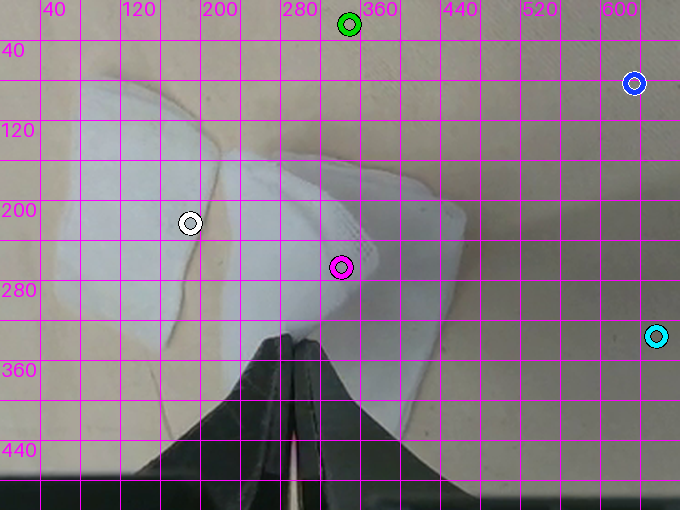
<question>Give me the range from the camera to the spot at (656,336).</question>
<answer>Approx. 14.7 cm.</answer>
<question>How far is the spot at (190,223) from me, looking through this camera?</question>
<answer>Approx. 19.8 cm.</answer>
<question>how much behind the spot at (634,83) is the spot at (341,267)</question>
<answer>Approx. 2.8 cm.</answer>
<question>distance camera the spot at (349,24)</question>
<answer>Approx. 16.1 cm.</answer>
